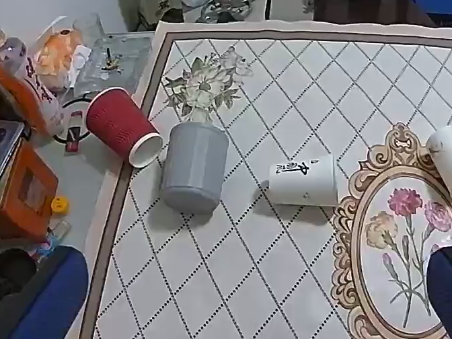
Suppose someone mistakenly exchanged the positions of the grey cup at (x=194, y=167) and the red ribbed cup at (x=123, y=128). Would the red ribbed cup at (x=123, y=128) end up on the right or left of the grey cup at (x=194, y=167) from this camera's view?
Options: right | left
right

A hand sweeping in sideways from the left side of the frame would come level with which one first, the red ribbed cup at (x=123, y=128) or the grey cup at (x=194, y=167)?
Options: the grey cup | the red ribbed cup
the red ribbed cup

